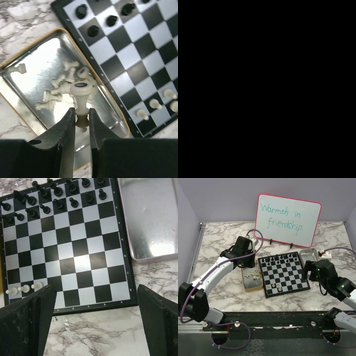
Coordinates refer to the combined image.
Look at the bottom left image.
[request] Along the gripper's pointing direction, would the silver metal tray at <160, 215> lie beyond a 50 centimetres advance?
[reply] No
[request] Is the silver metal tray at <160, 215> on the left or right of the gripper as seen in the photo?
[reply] Right
